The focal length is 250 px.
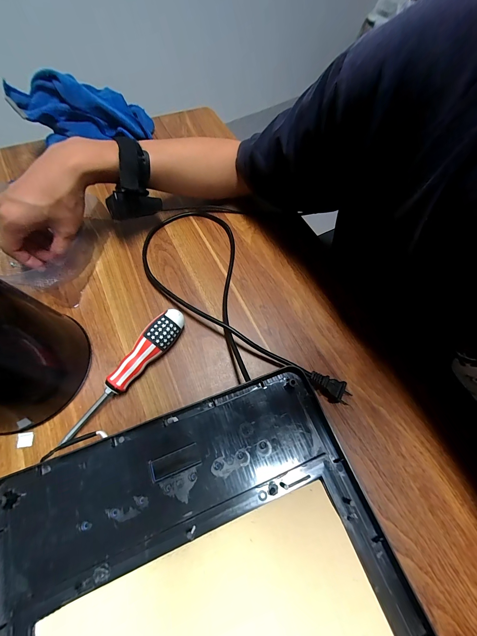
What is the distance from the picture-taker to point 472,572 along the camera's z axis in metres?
0.247

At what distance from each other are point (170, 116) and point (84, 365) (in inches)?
22.43

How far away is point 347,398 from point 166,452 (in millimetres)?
216

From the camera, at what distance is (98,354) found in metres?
0.320

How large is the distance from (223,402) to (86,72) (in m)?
0.591

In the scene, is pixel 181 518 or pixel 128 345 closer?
pixel 181 518

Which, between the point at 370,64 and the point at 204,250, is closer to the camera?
the point at 370,64

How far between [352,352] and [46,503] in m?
0.348

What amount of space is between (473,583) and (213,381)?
1.045 feet

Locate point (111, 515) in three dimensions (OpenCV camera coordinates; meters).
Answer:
(-0.101, 0.156, 0.201)

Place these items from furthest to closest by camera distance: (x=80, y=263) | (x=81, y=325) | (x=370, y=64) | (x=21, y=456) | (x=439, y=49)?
(x=80, y=263) > (x=81, y=325) > (x=21, y=456) > (x=370, y=64) > (x=439, y=49)

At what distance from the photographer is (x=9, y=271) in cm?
37.5

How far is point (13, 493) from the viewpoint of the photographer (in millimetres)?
202

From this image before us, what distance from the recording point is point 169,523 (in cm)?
19.9

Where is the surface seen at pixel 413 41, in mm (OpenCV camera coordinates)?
(117, -186, 171)

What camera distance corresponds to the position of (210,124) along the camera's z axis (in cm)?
59.0

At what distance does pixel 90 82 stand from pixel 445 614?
868mm

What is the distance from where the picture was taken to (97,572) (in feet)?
0.604

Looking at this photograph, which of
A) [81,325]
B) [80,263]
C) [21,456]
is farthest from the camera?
[80,263]

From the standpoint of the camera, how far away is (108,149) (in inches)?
12.37

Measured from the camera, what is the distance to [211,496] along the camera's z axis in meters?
0.210

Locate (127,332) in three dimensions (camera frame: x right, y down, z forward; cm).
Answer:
(-14.5, 1.9, 33.4)

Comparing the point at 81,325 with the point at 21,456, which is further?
the point at 81,325
